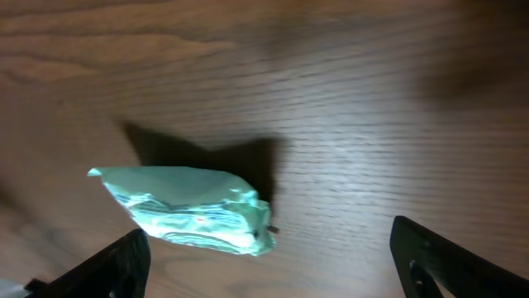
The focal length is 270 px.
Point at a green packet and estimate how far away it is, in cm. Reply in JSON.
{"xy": [195, 207], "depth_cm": 15.0}
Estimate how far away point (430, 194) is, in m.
0.135
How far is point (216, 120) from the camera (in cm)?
16.1
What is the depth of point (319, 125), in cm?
13.8
